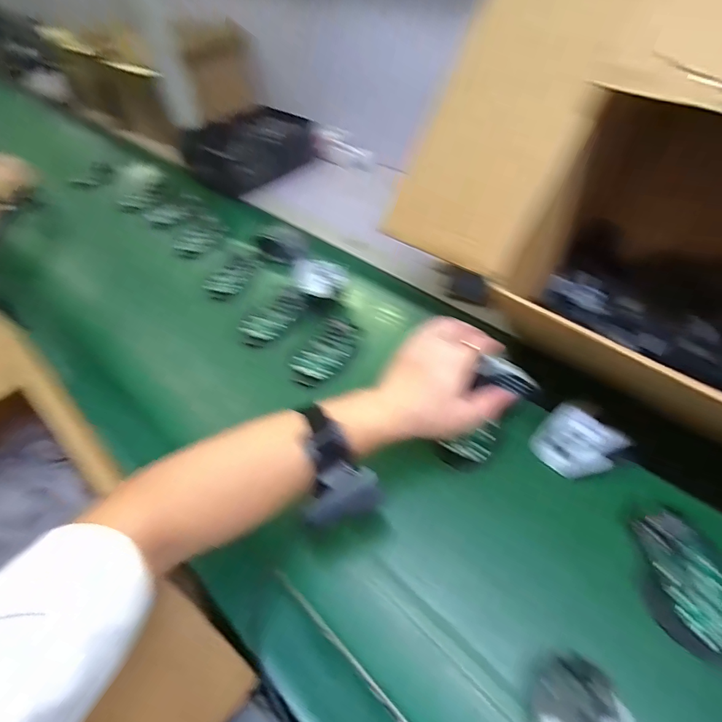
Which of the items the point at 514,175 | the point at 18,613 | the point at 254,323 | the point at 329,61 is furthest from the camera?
the point at 329,61

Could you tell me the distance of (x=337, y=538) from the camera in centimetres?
41.3

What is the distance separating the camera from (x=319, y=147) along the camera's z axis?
2.817 ft

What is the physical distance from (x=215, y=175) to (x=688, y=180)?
769 mm

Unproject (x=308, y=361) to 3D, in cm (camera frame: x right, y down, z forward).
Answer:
(-6.8, 0.1, 53.6)

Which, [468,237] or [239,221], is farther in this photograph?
[239,221]

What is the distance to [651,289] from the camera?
0.49 meters

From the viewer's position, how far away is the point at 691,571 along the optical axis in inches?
13.71

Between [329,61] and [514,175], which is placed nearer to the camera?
[514,175]

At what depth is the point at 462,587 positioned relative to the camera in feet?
1.33

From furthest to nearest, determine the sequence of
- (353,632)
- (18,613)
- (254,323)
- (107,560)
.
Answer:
1. (254,323)
2. (353,632)
3. (107,560)
4. (18,613)

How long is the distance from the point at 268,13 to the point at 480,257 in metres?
0.75

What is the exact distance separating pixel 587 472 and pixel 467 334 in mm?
181

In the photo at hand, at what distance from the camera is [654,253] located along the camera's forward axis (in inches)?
19.20

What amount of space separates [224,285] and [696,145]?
62.4cm

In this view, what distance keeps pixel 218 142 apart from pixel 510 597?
0.90m

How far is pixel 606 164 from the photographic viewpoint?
49.8 centimetres

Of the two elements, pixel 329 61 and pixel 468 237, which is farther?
pixel 329 61

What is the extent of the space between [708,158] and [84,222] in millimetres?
1277

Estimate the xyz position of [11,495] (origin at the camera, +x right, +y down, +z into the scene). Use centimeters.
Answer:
(-57.9, 22.3, 68.8)

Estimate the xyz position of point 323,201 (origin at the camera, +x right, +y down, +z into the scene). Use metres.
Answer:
(-0.078, -0.329, 0.852)

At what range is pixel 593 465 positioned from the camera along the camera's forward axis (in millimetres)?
408

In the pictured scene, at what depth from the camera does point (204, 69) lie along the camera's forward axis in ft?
2.75
